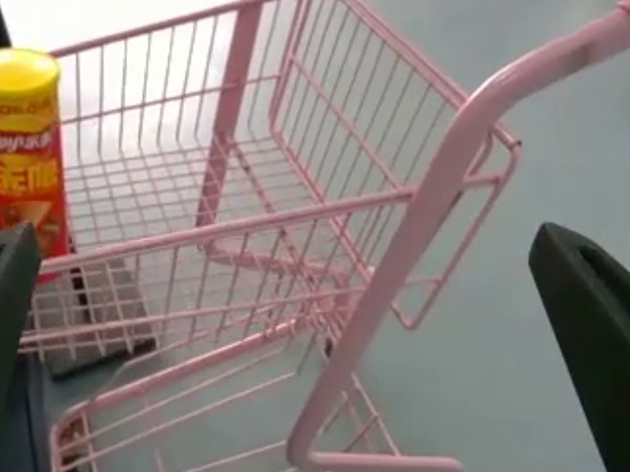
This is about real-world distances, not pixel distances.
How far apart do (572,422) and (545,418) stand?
1.86 inches

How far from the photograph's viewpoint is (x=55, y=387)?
1157mm

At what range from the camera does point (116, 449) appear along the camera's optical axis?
1.030 m

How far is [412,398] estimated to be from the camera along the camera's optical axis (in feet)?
4.074

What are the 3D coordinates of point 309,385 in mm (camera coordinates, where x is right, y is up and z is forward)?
(-15, -281, 1203)

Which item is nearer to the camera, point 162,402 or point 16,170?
point 16,170

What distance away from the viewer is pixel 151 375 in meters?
1.169

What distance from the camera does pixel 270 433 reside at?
3.720ft

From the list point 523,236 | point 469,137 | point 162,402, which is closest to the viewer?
point 469,137

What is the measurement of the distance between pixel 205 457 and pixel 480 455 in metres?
0.491

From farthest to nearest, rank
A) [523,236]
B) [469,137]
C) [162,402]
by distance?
[523,236]
[162,402]
[469,137]

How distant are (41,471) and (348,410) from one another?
0.541 meters

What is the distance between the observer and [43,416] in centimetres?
106.7

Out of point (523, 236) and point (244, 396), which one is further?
point (523, 236)

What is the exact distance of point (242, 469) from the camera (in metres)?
1.068

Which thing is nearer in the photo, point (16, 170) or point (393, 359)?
point (16, 170)

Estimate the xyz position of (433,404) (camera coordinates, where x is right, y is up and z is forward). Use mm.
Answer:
(219, -321, 1240)

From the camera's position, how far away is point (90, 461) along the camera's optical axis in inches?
39.07

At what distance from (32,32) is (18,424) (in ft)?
5.121

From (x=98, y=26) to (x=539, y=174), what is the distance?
4.860 feet

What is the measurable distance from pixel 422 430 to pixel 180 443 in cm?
44.3

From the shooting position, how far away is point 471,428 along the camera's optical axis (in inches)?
47.77

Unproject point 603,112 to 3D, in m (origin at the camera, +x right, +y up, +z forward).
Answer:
(0.832, 0.359, 2.030)
